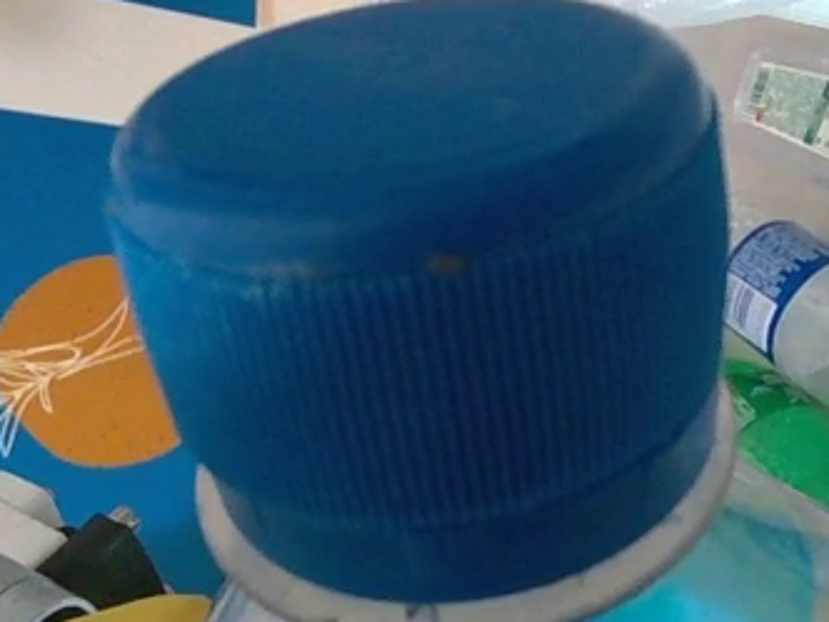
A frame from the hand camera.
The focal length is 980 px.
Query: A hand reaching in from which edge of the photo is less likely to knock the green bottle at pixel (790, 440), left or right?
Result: left
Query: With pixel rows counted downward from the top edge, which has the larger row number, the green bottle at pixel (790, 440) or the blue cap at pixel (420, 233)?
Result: the green bottle
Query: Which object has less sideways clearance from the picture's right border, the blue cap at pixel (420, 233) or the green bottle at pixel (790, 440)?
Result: the green bottle
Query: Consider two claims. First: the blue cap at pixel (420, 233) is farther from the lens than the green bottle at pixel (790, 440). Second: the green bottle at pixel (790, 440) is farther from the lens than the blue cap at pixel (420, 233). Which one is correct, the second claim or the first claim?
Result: the second claim
